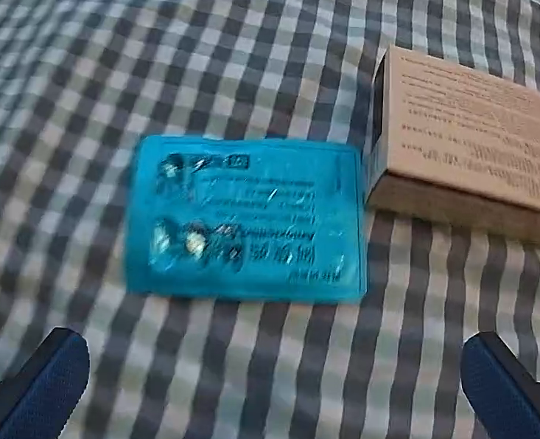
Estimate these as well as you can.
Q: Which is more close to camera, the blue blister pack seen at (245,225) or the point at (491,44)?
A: blue blister pack seen at (245,225)
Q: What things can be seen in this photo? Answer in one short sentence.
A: A shiny blue packet and a brown cardboard box lie on a checked cloth, with two dark gripper fingertips at the bottom corners.
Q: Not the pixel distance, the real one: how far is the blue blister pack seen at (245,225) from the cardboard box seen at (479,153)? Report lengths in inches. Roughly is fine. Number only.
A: 4
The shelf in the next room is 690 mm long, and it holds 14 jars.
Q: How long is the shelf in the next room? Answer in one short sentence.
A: The shelf in the next room is 690 mm long.
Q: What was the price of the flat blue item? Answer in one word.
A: Unknown
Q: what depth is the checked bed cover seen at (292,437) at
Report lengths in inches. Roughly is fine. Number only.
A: 6
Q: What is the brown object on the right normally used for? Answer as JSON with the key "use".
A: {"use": "holding and protecting things"}
